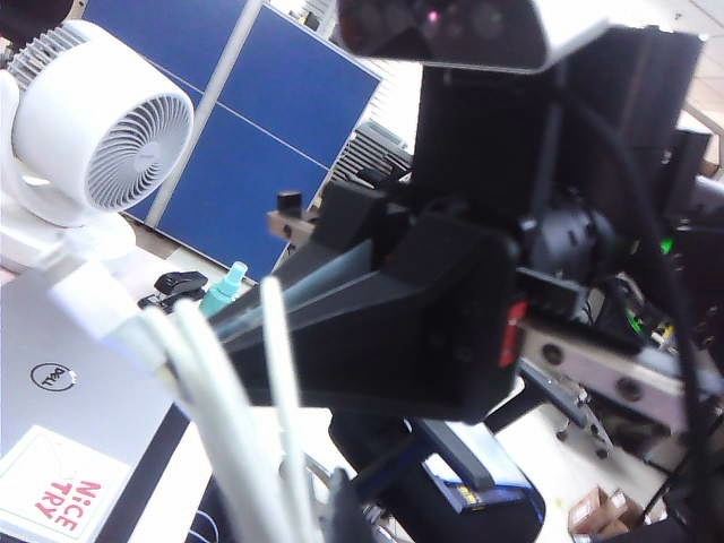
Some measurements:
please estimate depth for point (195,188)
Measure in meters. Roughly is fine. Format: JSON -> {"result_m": 2.57}
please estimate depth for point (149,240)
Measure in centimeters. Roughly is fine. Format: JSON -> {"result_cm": 258}
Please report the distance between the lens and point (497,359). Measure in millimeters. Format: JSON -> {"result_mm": 137}
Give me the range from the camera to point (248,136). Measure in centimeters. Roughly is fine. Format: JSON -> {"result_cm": 247}
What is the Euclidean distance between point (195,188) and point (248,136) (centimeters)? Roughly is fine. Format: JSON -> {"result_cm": 38}
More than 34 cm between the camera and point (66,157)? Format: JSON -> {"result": true}
